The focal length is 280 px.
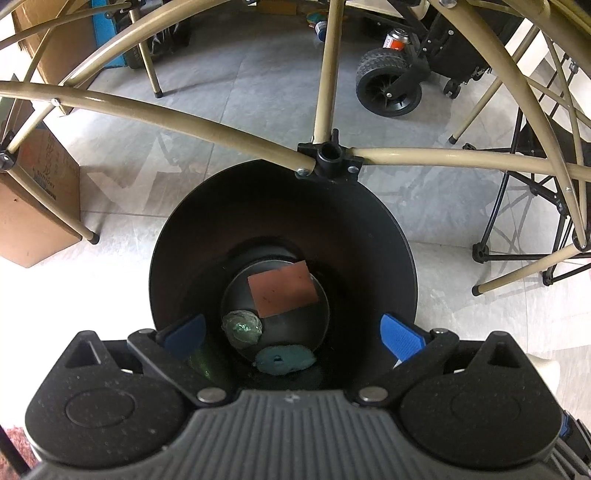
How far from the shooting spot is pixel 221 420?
50 mm

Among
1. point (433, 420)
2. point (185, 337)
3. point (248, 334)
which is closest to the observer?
point (433, 420)

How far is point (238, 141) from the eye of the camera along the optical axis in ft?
0.57

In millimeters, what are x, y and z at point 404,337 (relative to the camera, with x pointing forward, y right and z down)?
(109, 48, 39)

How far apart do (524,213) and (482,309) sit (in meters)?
0.39

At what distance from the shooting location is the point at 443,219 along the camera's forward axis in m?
0.57

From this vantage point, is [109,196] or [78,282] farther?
[109,196]

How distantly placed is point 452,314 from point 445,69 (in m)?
0.71

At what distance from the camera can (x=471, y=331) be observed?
0.49 metres

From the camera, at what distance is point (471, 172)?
0.63m

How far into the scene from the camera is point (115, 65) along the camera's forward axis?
63.9 centimetres

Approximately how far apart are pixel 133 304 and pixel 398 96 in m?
0.74

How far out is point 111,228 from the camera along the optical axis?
0.48m

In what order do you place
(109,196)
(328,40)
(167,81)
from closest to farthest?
(328,40) → (109,196) → (167,81)

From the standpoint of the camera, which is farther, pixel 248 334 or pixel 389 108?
pixel 389 108

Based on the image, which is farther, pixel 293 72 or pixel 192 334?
pixel 293 72

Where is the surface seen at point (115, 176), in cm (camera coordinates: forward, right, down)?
(52.2, -41.2, -16.2)

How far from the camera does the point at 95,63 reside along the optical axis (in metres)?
0.11

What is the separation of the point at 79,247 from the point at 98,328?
0.18 metres

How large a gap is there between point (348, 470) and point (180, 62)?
95.2 centimetres

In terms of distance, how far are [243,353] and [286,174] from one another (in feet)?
0.98

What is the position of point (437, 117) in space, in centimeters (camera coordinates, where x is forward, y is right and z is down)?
(68.4, 43.3, -39.1)

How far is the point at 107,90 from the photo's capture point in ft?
2.01
